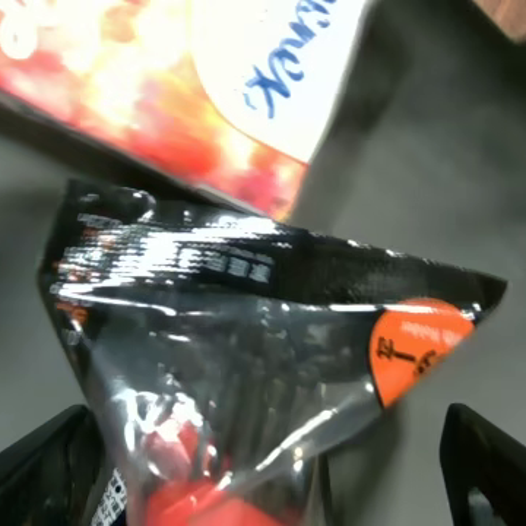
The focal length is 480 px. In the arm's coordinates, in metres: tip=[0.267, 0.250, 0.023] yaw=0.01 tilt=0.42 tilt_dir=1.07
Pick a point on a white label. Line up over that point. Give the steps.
White label: at (272, 44)
Going straight down, the gripper lands at: (263, 431)
Error right in the image ≈ -0.003 m
Error up in the image ≈ 0.067 m
Image right, in the arm's axes = (cos(yaw), sin(yaw)) = (cos(0.01), sin(0.01)) = (1.000, 0.010)
Image up, in the arm's axes = (-sin(yaw), cos(yaw)) = (-0.010, 1.000)
Move = error right × image right + error up × image up = -0.003 × (1.000, 0.010) + 0.067 × (-0.010, 1.000) = (-0.004, 0.067) m
Target = tip + move = (0.267, 0.250) + (-0.004, 0.067) = (0.263, 0.317) m
Length of the move = √((-0.004)² + 0.067²) = 0.067 m
Lined up before moving (within 0.02 m)? 0.067 ≥ 0.02, so no
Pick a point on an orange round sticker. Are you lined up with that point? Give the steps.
Orange round sticker: at (399, 355)
Going straight down, the gripper lands at: (263, 431)
Error right in the image ≈ 0.018 m
Error up in the image ≈ 0.020 m
Image right, in the arm's axes = (cos(yaw), sin(yaw)) = (cos(0.01), sin(0.01)) = (1.000, 0.010)
Image up, in the arm's axes = (-sin(yaw), cos(yaw)) = (-0.010, 1.000)
Move = error right × image right + error up × image up = 0.018 × (1.000, 0.010) + 0.020 × (-0.010, 1.000) = (0.018, 0.020) m
Target = tip + move = (0.267, 0.250) + (0.018, 0.020) = (0.285, 0.270) m
Length of the move = √(0.018² + 0.020²) = 0.027 m
Lined up (within 0.02 m)? 0.027 ≥ 0.02, so no
